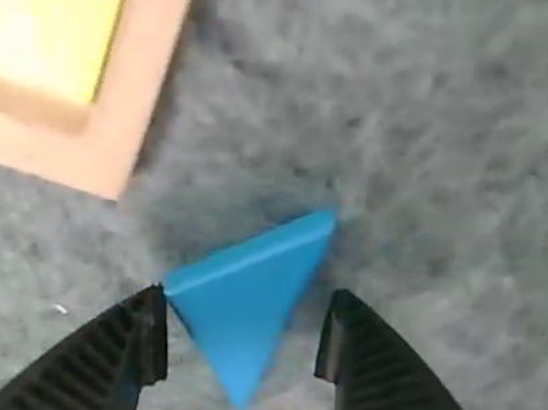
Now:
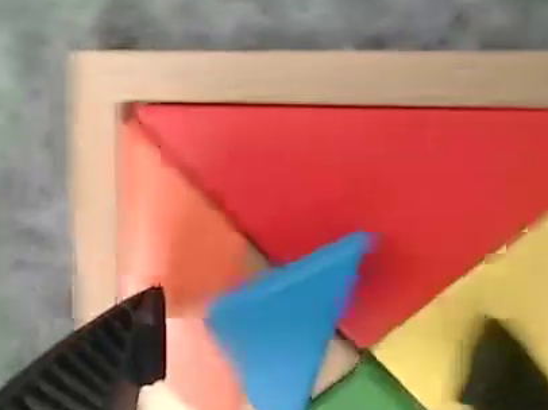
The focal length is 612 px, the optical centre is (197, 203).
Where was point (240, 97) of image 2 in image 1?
out of view
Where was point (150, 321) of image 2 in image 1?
on the gripper
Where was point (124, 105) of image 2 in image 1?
out of view
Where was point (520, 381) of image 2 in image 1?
on the gripper
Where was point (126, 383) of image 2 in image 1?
on the gripper
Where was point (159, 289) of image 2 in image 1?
on the gripper
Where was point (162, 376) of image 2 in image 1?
on the gripper
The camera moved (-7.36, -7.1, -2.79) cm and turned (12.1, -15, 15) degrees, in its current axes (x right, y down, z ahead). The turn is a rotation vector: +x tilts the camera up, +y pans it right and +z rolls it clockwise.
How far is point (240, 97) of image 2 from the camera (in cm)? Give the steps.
In image 1: out of view, so can't triangulate
Estimated depth ≈ 11.8 cm
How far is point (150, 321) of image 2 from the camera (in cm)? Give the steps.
In image 1: it moves with the camera, so can't triangulate
Estimated depth ≈ 11.2 cm
